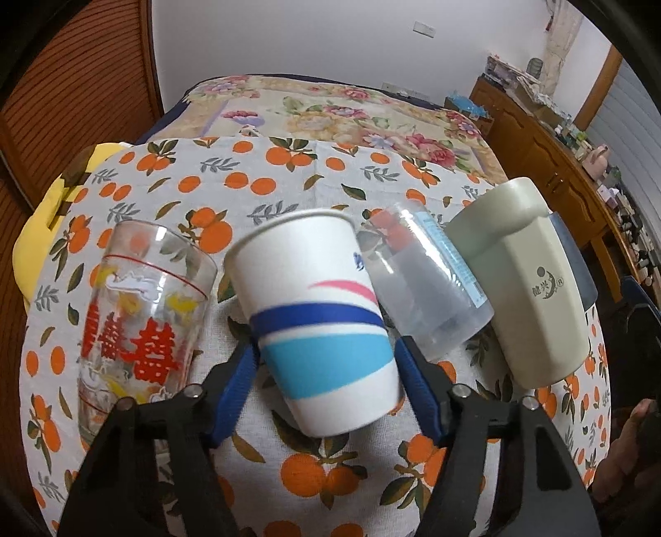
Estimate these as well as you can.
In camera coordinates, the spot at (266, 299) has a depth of 3.6 inches.
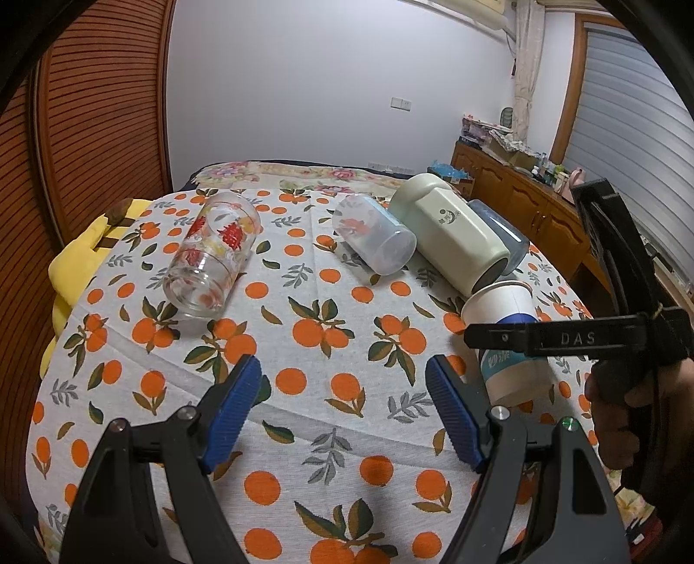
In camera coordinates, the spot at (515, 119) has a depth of 59.2 inches.
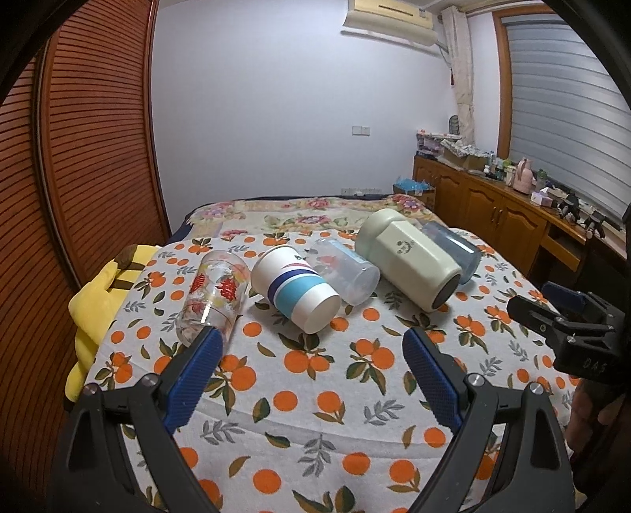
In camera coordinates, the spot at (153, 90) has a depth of 53.3 inches.
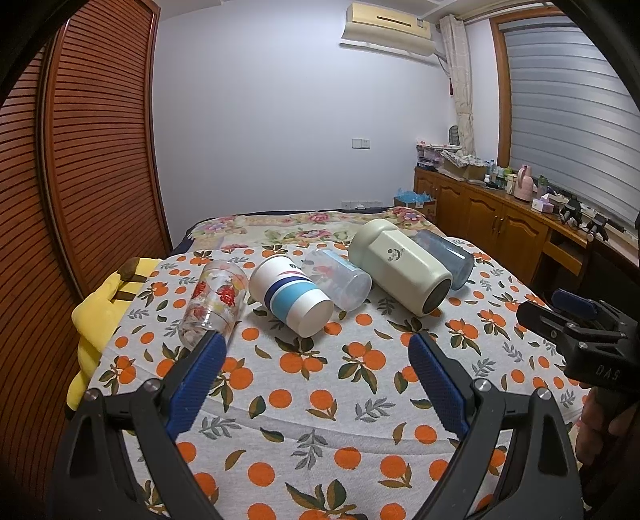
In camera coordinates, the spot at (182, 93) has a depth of 57.7 inches.
